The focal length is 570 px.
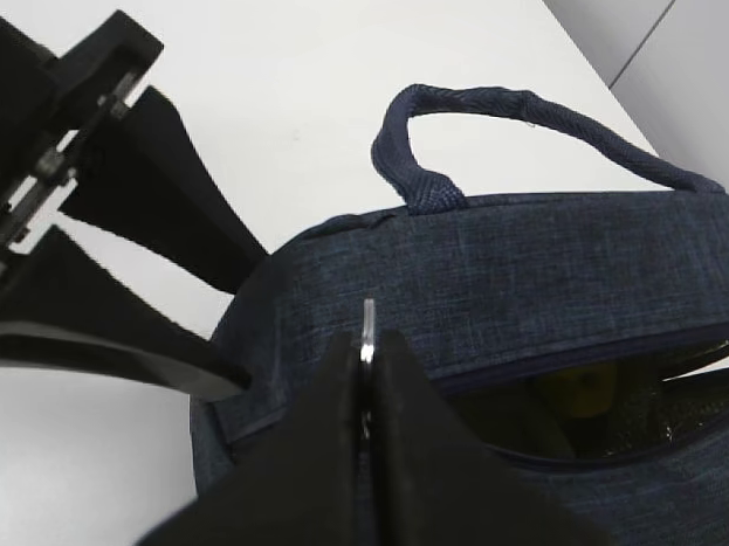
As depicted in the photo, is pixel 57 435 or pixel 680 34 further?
pixel 680 34

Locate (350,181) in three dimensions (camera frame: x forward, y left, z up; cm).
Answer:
(45.4, 1.1, 7.3)

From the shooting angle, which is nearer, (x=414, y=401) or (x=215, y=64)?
(x=414, y=401)

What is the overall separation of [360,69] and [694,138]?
0.350m

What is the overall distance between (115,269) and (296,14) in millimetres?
309

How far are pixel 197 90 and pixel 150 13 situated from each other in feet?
0.336

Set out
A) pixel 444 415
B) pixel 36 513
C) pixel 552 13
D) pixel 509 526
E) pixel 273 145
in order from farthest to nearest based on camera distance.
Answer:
1. pixel 552 13
2. pixel 273 145
3. pixel 36 513
4. pixel 444 415
5. pixel 509 526

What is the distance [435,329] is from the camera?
0.171 meters

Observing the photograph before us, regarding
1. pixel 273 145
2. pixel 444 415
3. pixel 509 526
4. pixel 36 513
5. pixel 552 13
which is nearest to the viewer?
pixel 509 526

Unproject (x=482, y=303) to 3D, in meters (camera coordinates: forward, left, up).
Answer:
(0.176, -0.036, -0.009)

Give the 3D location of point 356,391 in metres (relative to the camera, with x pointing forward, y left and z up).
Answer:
(0.096, 0.001, -0.020)

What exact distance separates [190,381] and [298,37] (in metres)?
0.430

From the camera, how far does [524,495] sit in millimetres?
67

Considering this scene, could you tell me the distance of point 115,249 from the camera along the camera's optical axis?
1.272 feet

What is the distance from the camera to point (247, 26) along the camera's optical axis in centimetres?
52.1

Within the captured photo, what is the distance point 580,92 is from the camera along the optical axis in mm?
575

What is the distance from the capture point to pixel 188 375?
0.570 feet

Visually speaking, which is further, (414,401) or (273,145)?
(273,145)

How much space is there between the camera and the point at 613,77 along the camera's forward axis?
666mm

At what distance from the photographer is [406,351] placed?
4.20 inches

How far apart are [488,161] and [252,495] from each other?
1.520 ft

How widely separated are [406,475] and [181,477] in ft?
0.953

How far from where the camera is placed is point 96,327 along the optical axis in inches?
6.05
